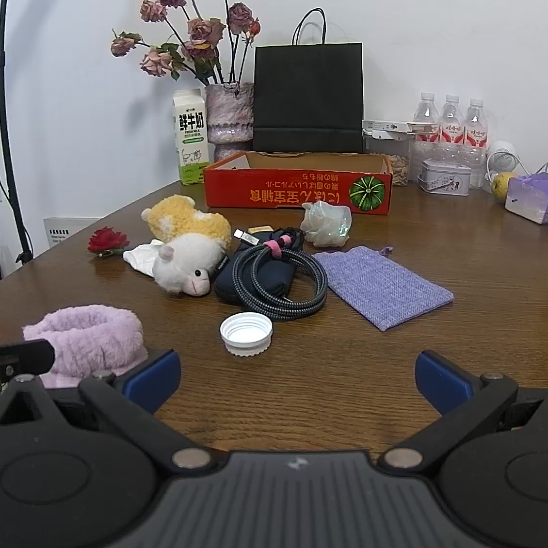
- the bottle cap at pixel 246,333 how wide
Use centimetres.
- 4.1 cm.
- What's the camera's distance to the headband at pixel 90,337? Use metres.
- 0.206 m.
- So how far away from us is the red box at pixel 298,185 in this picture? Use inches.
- 23.4 in.
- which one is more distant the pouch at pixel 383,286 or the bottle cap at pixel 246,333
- The pouch.
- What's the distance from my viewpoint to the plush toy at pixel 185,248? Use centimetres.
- 34.7 cm.
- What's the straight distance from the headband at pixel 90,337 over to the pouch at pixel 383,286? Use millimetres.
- 273 mm.
